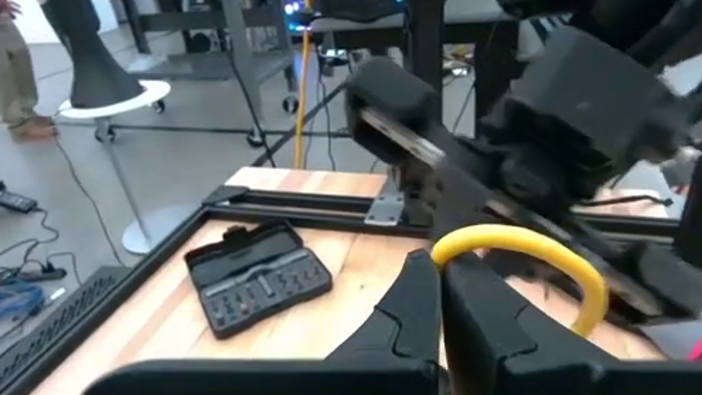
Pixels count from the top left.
Input: distance camera the surface at column 425, row 67
Output: 1.8 ft.
Input: What is the depth value of the surface at column 21, row 238?
Output: 7.8 ft.
Input: Would you say the surface at column 249, row 7 is behind the surface at column 592, row 41, depth-wise, from the camera's view? True or false?
Output: True.
Input: In terms of distance to the camera, which is greater: the surface at column 210, row 31 or the surface at column 251, row 75?
Output: The surface at column 210, row 31.
Input: How far is the surface at column 33, row 313 from me, looking through this camera?
Output: 6.2 ft.
